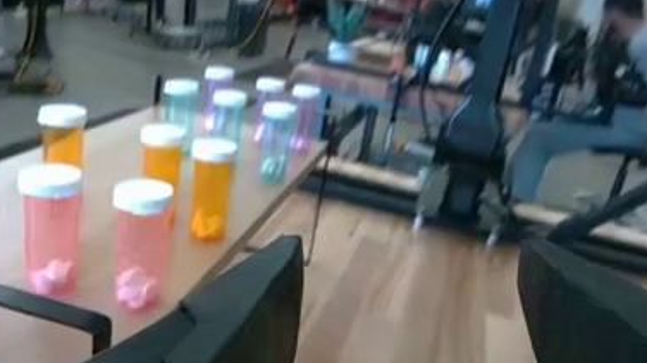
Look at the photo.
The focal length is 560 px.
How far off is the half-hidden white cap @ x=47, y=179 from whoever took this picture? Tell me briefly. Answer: That's 256 millimetres.
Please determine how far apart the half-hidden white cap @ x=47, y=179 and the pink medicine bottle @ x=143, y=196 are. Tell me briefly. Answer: Close to 45 millimetres.
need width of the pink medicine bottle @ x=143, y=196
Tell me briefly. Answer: The pink medicine bottle @ x=143, y=196: about 24 millimetres.
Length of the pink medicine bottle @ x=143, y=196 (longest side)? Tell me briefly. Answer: Around 63 millimetres, longest side.
